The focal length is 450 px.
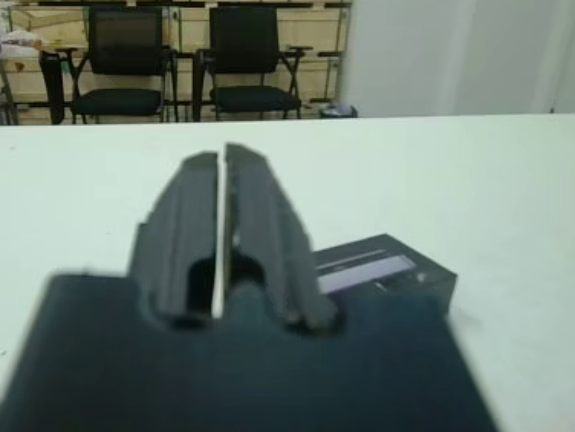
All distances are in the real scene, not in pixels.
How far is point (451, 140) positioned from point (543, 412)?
46.0cm

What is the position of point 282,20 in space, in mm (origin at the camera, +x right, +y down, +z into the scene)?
(-31, -1176, 2705)

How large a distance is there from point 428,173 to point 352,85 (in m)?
2.366

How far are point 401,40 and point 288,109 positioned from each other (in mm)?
742

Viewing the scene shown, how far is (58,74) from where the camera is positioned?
2.290 m

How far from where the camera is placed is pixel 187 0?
2623 millimetres

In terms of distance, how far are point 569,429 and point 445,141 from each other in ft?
1.489

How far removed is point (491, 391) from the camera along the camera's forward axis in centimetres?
22.0

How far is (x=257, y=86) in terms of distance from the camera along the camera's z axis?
2689 mm

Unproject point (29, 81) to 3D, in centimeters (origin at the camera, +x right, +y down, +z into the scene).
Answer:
(-147.2, -77.1, 238.4)

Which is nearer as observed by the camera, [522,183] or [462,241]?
[462,241]

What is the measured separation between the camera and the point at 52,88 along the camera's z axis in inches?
90.31

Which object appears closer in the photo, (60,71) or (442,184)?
(442,184)

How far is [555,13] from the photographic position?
246.8 centimetres

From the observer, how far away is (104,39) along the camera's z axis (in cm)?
247.7

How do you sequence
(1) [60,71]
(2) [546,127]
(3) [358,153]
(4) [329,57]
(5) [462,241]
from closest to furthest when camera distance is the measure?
(5) [462,241]
(3) [358,153]
(2) [546,127]
(1) [60,71]
(4) [329,57]

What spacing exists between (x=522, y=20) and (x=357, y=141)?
2.380m

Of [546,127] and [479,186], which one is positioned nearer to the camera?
[479,186]

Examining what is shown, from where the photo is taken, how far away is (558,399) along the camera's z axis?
0.724 feet

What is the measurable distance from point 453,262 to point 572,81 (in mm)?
2662

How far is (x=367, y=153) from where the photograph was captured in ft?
1.810

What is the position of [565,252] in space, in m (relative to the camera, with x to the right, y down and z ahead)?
(0.194, 0.025, 0.353)

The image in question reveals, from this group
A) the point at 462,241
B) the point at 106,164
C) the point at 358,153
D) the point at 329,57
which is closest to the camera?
the point at 462,241
